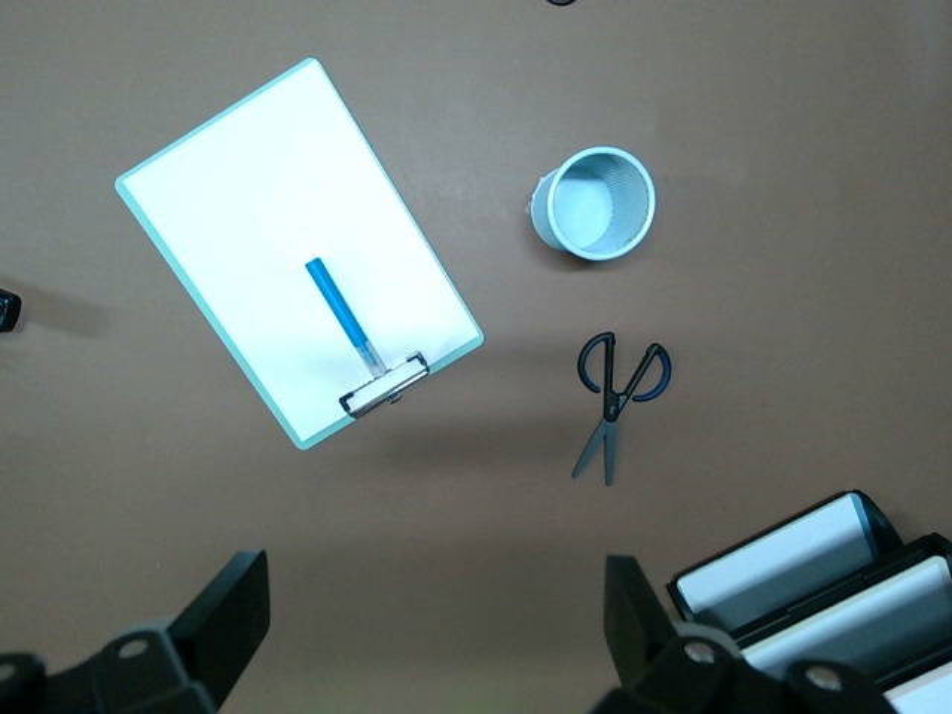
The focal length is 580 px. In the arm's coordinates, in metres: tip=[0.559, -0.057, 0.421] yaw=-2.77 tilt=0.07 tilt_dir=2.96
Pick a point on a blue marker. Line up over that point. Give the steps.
Blue marker: at (359, 338)
Where the gripper would land: (439, 355)
Offset right in the picture ≈ -0.078 m
Offset up in the picture ≈ 0.021 m
Picture right, in the arm's axes = (cos(yaw), sin(yaw)) = (cos(-2.77), sin(-2.77)) = (-0.932, -0.363)
Picture up, in the arm's axes = (-sin(yaw), cos(yaw)) = (0.363, -0.932)
Move = offset right × picture right + offset up × picture up = -0.078 × (-0.932, -0.363) + 0.021 × (0.363, -0.932) = (0.080, 0.009) m
Goal = tip + move = (0.559, -0.057) + (0.080, 0.009) = (0.639, -0.048) m
Distance to move = √(0.080² + 0.009²) = 0.081 m
Lined up before the move (within 0.02 m)? 0.081 ≥ 0.02, so no
